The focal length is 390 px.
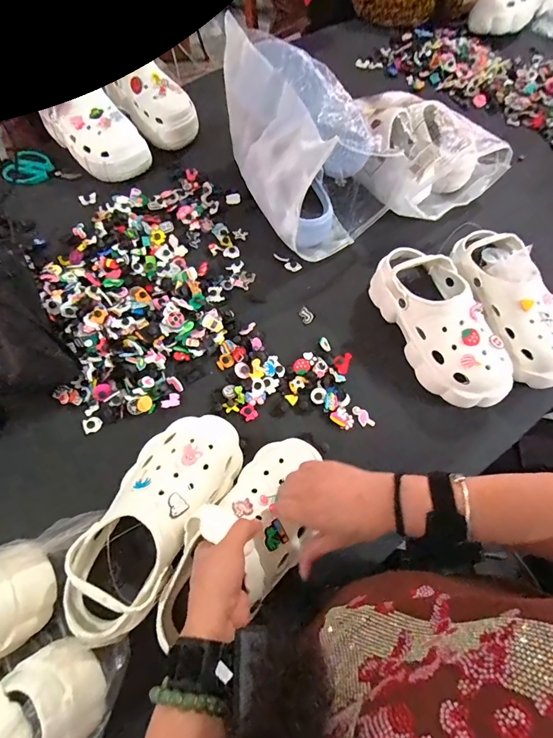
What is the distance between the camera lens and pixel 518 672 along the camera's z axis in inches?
7.40

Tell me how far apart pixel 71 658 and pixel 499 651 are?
1.330ft

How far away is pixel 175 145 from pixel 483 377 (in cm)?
70.2

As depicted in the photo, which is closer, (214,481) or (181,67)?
(214,481)

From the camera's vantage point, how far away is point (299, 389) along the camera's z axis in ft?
1.93

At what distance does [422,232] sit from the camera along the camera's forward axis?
2.367 feet

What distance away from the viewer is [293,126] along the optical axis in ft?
1.99

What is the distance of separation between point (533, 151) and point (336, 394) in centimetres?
74.8

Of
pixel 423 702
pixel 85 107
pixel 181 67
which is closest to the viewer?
pixel 423 702

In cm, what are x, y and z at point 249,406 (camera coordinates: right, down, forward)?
(-4.0, 5.6, 57.7)

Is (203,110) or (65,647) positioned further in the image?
(203,110)

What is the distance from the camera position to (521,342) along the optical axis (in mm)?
567

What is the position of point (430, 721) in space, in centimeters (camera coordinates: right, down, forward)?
(7.4, 17.0, 18.9)

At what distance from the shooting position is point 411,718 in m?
0.19

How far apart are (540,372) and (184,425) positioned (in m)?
0.51

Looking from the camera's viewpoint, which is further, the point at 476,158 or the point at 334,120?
the point at 476,158

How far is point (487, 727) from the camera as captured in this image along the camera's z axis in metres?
0.17

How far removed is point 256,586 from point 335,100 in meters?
0.67

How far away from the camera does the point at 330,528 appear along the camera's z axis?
1.276 ft

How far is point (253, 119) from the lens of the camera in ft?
2.14

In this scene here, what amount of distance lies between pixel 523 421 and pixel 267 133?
60.4cm

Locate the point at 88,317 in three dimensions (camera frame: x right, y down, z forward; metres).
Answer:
(-0.284, -0.077, 0.586)

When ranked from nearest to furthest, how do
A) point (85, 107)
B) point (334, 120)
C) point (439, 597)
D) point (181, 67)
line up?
1. point (439, 597)
2. point (334, 120)
3. point (85, 107)
4. point (181, 67)
